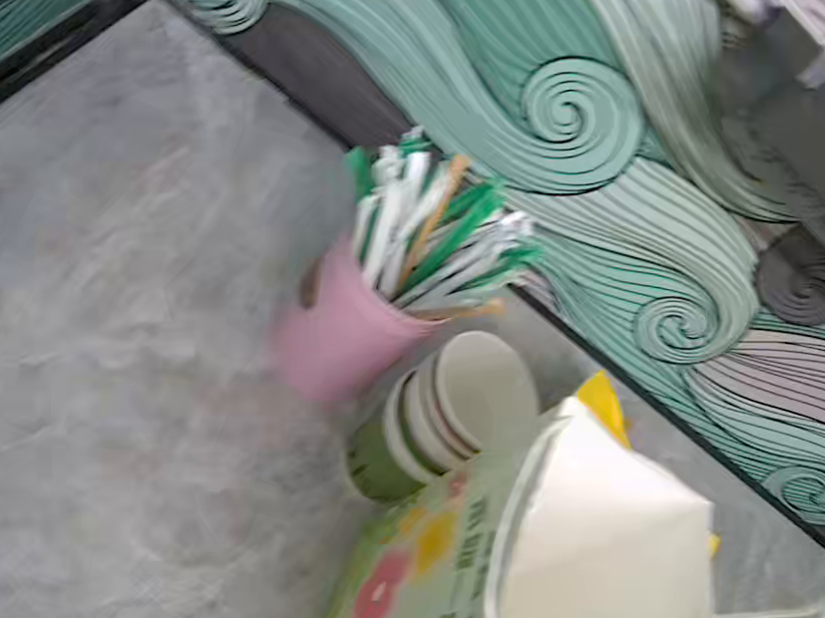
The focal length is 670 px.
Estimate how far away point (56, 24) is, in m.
0.648
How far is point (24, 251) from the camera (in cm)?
50.6
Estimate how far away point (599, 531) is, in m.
0.411
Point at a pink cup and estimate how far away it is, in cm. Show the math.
Position in the image: (340, 337)
Edge pixels: (302, 294), (384, 371)
Apparent size = sqrt((384 - 302)^2 + (371 - 294)^2) = 112 px
Actual size: about 8.6 cm
Distance = focal length * actual size / apparent size = 670 * 8.6 / 112 = 51.4 cm
